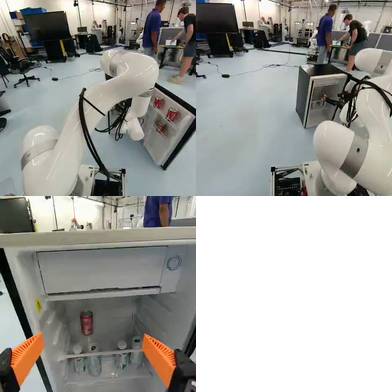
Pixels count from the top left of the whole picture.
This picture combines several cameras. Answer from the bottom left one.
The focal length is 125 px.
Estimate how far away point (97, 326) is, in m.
0.741
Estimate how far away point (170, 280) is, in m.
0.363
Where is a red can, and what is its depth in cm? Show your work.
Pixel: (87, 322)
Opposite edges: (86, 311), (86, 335)
Apparent span = 335 - 311 = 24 px
Physical span ≈ 11.2 cm
Distance = focal length · physical span / apparent span = 125 · 11.2 / 24 = 58.3 cm
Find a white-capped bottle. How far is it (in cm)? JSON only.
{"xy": [78, 362], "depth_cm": 56.5}
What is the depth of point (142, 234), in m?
0.227
